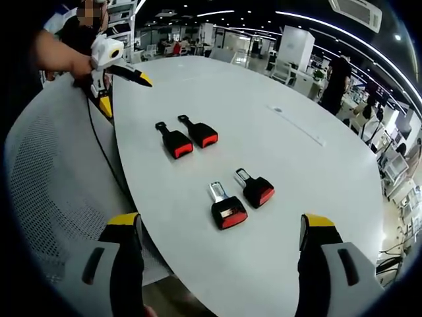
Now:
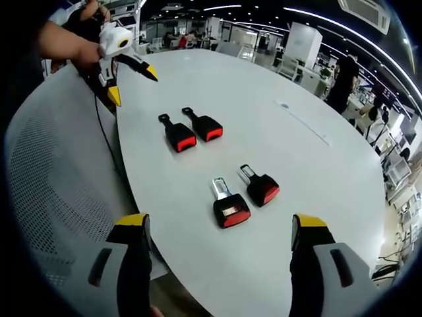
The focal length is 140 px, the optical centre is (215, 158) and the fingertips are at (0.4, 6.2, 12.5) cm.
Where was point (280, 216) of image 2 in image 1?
[277, 217]
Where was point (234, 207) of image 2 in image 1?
[231, 208]
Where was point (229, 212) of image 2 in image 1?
[226, 214]
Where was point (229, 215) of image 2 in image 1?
[227, 216]
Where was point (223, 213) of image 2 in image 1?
[221, 215]
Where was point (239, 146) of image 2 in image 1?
[234, 151]
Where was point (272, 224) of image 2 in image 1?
[269, 224]
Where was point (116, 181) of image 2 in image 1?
[116, 189]
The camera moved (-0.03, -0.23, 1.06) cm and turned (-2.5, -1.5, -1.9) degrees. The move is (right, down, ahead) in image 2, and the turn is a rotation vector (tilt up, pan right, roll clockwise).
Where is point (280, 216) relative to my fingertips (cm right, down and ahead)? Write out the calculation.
Same point in image 1: (277, 217)
Lens distortion: too large to triangulate
Depth ≈ 22.6 cm
Right of the camera ≈ 12.1 cm
Down from the camera ≈ 11.0 cm
Offset = (right, down, depth) - fingertips = (12.1, 11.0, 22.6) - (0.4, 6.2, 12.5) = (11.7, 4.8, 10.1) cm
Between the fingers? no
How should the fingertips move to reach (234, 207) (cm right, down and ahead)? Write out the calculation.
Same point in image 1: (231, 208)
Lens distortion: small
With the camera's turn undone = (231, 208) rotated by (2.5, 1.5, 1.9) degrees = (233, 202)
Disparity in y = 202 - 207 = -5 px, too small to triangulate
Depth ≈ 20.9 cm
Right of the camera ≈ 2.9 cm
Down from the camera ≈ 7.6 cm
Offset = (right, down, depth) - fingertips = (2.9, 7.6, 20.9) - (0.4, 6.2, 12.5) = (2.5, 1.4, 8.4) cm
Between the fingers? no
